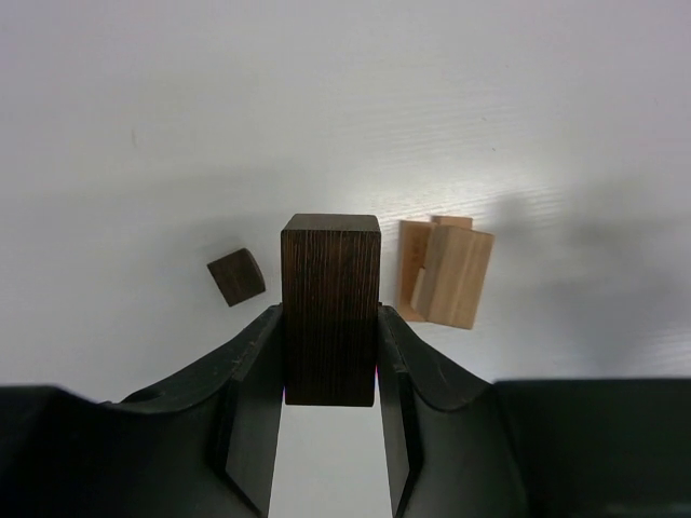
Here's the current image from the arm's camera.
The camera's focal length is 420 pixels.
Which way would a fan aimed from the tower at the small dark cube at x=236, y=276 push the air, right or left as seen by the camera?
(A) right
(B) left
(B)
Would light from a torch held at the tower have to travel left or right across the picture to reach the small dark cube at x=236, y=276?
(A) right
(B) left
(B)
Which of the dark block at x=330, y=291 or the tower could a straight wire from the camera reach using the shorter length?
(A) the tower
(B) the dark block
(B)
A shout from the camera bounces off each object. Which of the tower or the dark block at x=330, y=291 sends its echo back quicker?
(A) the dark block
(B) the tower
(A)
